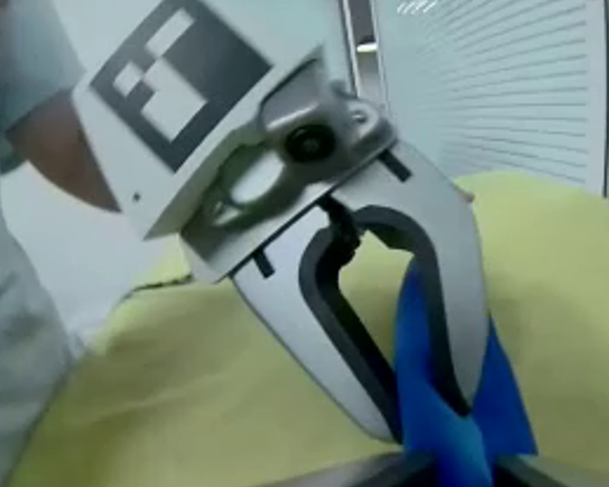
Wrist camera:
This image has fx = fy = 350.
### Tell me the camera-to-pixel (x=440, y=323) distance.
0.126 metres

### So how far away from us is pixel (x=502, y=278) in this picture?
0.239 metres

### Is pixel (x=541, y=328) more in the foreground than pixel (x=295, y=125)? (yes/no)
no

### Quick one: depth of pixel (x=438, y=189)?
0.130 metres

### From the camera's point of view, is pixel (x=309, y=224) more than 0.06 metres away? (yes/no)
yes

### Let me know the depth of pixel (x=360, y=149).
0.137 metres

